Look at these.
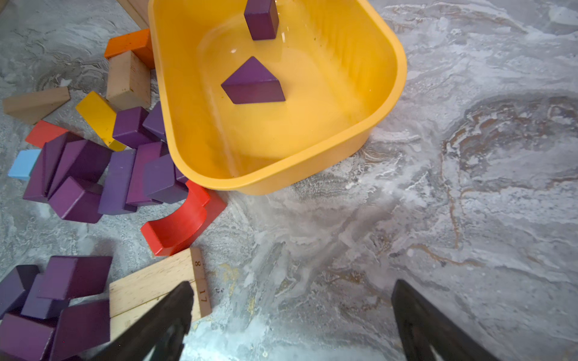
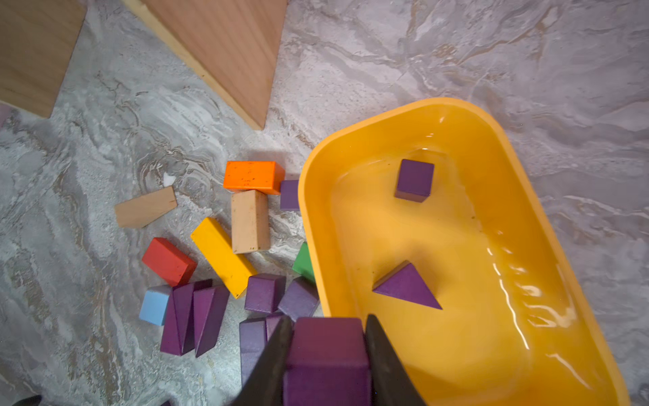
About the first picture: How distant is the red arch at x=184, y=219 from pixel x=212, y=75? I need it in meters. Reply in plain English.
Roughly 0.16 m in a straight line.
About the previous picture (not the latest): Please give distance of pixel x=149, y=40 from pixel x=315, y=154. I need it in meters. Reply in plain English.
Roughly 0.27 m.
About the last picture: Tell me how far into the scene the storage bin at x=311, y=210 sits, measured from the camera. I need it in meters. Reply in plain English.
Close to 0.20 m.
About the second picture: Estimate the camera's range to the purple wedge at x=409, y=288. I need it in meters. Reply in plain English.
I'd estimate 0.19 m.
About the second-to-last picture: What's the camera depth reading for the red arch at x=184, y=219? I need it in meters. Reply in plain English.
I'd estimate 0.18 m.
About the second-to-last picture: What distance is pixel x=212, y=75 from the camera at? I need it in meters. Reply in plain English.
Looks like 0.24 m.
